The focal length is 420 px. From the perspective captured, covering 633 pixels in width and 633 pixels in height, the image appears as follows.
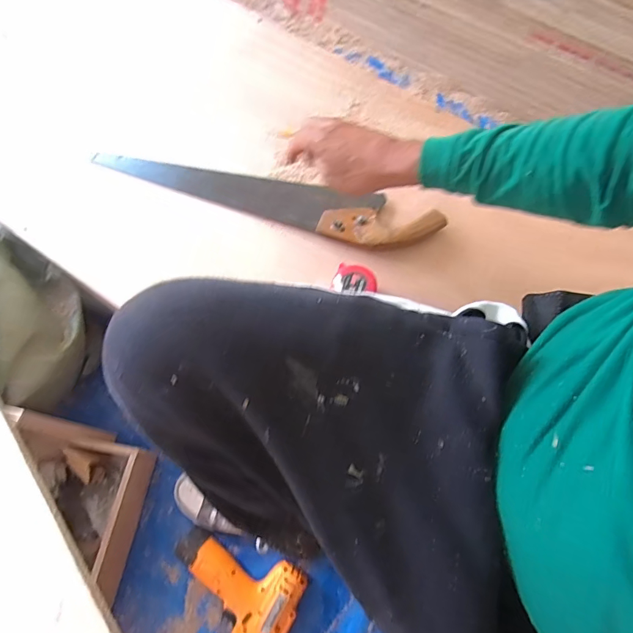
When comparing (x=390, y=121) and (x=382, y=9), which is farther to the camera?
(x=382, y=9)

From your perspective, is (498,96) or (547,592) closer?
(547,592)

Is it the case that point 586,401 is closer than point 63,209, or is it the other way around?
point 586,401

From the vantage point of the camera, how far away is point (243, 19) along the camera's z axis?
2.635 feet

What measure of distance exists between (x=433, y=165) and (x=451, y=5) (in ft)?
2.369

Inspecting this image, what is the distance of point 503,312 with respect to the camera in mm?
447

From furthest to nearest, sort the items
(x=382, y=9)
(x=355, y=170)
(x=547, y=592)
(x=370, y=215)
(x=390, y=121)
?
1. (x=382, y=9)
2. (x=390, y=121)
3. (x=370, y=215)
4. (x=355, y=170)
5. (x=547, y=592)

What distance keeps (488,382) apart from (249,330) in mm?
201

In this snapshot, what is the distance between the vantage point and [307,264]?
63.6 cm

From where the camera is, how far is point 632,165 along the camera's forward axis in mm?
336

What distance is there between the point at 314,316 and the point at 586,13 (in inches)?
34.79

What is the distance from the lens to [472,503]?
1.052ft

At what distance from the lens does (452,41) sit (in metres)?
0.963

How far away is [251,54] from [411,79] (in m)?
0.465

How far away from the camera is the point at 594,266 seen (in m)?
0.605

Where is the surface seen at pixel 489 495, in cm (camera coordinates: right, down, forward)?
(13.3, 13.8, 32.2)

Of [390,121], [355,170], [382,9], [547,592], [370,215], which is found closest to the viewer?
[547,592]

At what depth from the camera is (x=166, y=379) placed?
11.29 inches

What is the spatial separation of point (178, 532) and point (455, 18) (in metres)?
1.157

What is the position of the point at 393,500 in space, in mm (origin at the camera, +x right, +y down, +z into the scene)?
(59, 143, 324)

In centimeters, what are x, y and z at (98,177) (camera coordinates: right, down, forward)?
(-34.6, -22.1, 66.4)

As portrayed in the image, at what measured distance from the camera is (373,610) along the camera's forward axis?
0.314 m

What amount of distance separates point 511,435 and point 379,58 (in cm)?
106.9
